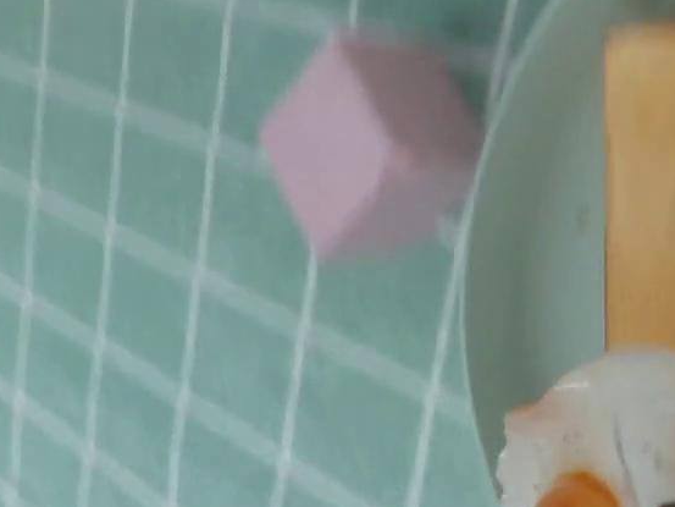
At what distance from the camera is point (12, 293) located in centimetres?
42.2

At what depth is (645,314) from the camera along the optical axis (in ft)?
0.688

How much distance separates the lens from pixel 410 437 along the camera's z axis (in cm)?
28.0

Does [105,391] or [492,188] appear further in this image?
[105,391]

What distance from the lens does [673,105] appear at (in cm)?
20.5

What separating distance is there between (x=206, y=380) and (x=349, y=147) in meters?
0.123

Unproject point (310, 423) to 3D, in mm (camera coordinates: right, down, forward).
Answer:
(-8, 47, 307)

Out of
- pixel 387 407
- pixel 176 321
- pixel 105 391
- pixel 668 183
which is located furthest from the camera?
pixel 105 391

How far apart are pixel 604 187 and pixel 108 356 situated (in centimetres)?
20.4

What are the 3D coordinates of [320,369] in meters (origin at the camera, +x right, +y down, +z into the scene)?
(-0.005, 0.032, 0.303)

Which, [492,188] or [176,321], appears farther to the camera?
[176,321]

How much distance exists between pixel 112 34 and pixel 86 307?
9.4 cm

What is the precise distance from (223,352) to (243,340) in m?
0.011

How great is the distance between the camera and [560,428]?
0.149 meters

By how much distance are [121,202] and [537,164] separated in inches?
6.76

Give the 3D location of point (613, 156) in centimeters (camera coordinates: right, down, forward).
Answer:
(5.3, -1.8, 21.4)

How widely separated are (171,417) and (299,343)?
0.069 meters

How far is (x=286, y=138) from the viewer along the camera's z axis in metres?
0.257

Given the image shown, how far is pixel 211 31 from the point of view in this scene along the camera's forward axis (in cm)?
32.7

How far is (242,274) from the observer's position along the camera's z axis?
32.4 cm

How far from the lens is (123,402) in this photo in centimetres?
37.3

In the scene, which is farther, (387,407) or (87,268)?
(87,268)

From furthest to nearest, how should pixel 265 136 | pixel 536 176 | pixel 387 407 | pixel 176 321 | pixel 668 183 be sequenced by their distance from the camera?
pixel 176 321, pixel 387 407, pixel 265 136, pixel 536 176, pixel 668 183
